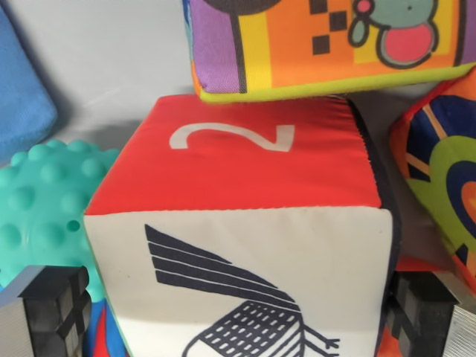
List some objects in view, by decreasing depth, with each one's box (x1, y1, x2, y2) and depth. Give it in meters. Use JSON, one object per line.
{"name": "blue fabric object", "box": [0, 7, 57, 165], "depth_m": 0.162}
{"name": "colorful fabric block", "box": [83, 299, 129, 357], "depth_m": 0.161}
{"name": "teal bumpy ball", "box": [0, 141, 118, 302], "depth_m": 0.133}
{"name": "multicolored fabric toy", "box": [390, 70, 476, 292], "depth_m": 0.131}
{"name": "multicolored fabric toy", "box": [84, 95, 399, 357], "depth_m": 0.092}
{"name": "multicolored fabric toy", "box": [183, 0, 476, 102], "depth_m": 0.092}

